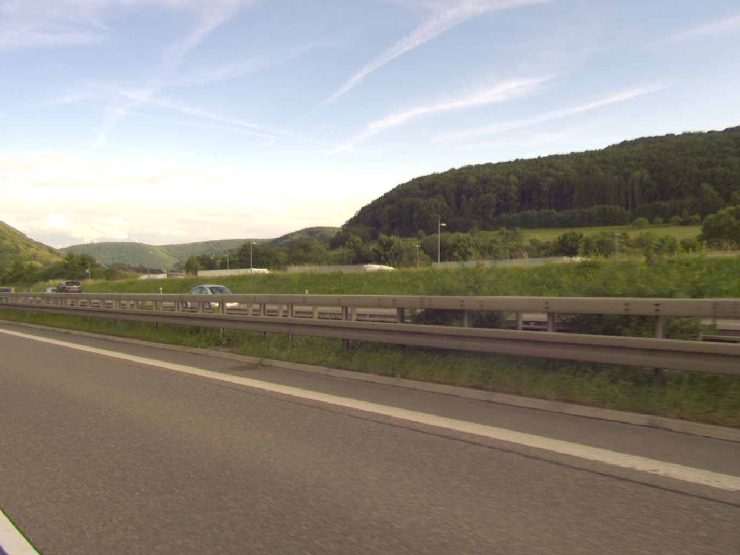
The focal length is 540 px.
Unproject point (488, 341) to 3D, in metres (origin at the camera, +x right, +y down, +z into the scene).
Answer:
(1.59, 0.83, 7.05)

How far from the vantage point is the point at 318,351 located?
1081 centimetres

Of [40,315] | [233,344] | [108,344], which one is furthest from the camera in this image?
[40,315]

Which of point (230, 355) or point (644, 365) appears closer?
point (644, 365)

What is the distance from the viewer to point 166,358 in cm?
1163

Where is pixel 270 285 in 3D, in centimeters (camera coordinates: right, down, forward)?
(-882, 75, 4914)

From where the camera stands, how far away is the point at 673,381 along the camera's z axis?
5783mm

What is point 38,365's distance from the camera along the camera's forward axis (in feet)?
36.2

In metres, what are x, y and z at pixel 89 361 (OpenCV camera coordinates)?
(-5.69, 1.67, 11.48)

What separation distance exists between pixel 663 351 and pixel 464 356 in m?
3.14

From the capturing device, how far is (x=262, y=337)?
12.4 m

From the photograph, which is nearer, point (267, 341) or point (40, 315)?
point (267, 341)

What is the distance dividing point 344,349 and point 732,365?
21.1 ft

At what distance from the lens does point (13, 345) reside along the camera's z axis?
1516 centimetres

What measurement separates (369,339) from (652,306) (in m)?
4.29

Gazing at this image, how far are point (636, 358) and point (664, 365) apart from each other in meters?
0.30

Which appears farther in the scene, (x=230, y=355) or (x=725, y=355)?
(x=230, y=355)

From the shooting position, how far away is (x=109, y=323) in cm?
1788

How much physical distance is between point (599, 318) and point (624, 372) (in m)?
1.02

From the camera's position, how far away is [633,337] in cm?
662

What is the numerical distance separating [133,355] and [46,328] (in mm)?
9968

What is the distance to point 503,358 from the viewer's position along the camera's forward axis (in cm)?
726

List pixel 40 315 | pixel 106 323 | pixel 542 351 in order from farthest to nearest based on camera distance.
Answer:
pixel 40 315 > pixel 106 323 > pixel 542 351
